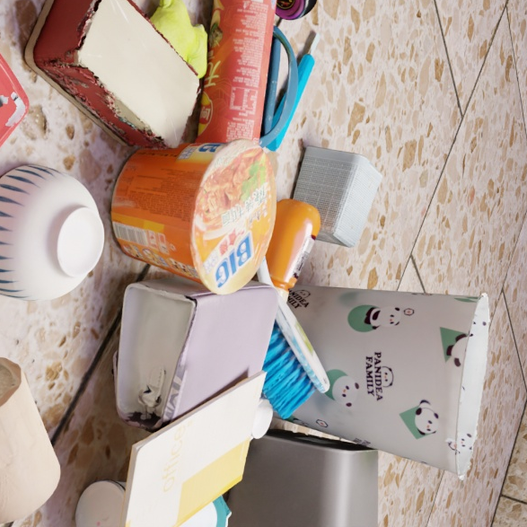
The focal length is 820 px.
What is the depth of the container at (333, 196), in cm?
111.4
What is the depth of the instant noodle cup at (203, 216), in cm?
81.5
